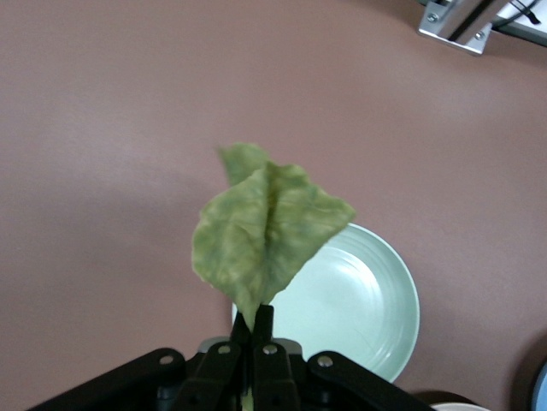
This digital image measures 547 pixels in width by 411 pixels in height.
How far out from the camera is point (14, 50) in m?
0.40

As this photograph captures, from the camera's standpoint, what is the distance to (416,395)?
0.37 m

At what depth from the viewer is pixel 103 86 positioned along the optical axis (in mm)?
393

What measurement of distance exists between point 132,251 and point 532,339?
0.46 metres

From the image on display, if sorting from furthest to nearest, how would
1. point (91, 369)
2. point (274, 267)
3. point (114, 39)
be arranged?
point (114, 39) → point (91, 369) → point (274, 267)

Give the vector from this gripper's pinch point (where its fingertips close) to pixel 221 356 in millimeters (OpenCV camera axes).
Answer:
(-9, -11, -48)

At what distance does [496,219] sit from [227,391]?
39.3 cm

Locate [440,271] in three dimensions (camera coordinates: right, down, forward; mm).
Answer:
(188, 71, 376)

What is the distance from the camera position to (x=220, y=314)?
1.225ft

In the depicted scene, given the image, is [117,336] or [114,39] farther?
[114,39]

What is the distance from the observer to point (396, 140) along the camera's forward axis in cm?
38.8

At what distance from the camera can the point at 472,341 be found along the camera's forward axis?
1.215 ft

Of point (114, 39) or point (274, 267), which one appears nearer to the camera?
point (274, 267)

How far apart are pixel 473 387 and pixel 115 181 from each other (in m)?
0.47

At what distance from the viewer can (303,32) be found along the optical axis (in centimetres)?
39.7

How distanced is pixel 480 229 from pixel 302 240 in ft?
1.07

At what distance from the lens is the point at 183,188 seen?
1.260 feet

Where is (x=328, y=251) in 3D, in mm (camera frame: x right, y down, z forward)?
(59, 47, 371)

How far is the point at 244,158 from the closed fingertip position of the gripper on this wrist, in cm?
8.8

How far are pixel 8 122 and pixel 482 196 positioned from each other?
22.22 inches

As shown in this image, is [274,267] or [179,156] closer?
[274,267]

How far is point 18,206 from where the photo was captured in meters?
0.38

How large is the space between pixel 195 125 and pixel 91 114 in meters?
0.12

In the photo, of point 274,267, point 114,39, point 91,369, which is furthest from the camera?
point 114,39

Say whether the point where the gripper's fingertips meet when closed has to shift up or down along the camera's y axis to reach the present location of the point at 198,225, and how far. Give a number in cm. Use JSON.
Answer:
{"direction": "up", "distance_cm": 5.5}

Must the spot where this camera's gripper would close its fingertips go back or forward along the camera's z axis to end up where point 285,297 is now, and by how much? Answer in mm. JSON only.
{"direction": "forward", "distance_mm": 204}

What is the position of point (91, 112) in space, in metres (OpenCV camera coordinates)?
(-0.219, -0.115, 0.390)
